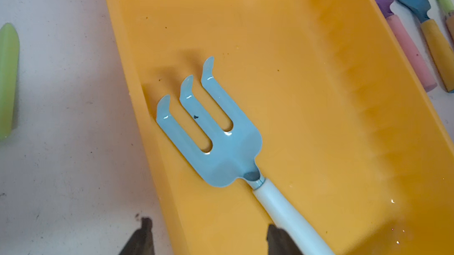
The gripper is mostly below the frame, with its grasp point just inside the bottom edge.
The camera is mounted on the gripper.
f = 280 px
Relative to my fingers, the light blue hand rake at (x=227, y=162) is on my right.
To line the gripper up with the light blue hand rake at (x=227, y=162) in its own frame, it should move 1.7 cm to the right and 7.2 cm down.
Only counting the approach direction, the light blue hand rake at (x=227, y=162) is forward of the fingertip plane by 12.1 cm.
